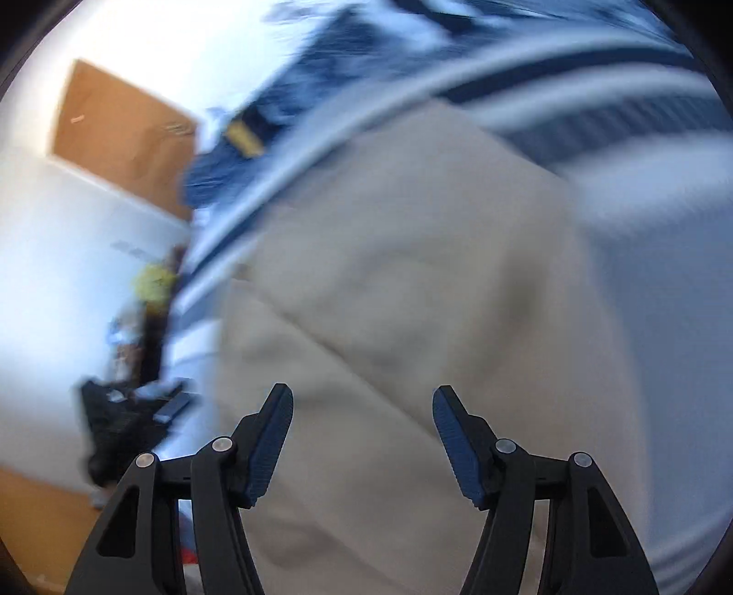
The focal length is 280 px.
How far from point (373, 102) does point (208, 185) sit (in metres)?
0.713

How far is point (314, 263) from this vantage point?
30.4cm

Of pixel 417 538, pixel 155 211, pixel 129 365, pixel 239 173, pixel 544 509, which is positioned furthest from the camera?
pixel 155 211

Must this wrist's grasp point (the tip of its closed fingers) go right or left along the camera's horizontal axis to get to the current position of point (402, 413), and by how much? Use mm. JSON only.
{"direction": "right", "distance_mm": 27}

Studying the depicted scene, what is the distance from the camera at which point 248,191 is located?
581 millimetres

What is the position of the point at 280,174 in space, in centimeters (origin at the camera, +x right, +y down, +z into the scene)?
(-15.9, -27.8, 48.9)

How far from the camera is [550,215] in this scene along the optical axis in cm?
16.2

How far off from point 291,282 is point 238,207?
39.4cm

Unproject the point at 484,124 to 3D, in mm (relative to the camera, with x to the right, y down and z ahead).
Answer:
(129, -201, 225)

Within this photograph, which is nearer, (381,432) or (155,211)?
(381,432)

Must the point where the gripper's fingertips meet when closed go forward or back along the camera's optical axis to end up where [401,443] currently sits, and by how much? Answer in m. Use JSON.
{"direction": "forward", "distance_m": 0.040}

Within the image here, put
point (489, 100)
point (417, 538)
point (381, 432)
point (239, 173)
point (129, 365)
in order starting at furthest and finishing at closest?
1. point (129, 365)
2. point (239, 173)
3. point (489, 100)
4. point (381, 432)
5. point (417, 538)

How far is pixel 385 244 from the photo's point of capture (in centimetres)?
24.9

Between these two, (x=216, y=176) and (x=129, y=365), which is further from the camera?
(x=129, y=365)

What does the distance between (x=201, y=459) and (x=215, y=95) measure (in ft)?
4.475

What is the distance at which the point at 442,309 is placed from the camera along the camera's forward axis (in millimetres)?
192

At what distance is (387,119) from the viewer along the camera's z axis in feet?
1.092

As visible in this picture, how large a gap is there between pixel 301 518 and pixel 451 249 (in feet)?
0.835

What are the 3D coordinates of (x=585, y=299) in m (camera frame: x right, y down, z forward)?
(0.140, -0.010, 0.134)

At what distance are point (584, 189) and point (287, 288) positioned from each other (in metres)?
0.316

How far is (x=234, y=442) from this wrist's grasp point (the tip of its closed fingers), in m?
0.068

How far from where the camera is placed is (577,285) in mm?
139

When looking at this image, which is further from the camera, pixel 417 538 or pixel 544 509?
pixel 417 538

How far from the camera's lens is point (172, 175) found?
5.540ft

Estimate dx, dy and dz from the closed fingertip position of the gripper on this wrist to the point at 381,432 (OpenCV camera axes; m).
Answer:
(0.013, 0.043, 0.050)

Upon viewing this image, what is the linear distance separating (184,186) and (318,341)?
3.098 feet

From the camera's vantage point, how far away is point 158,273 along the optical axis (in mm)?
1364
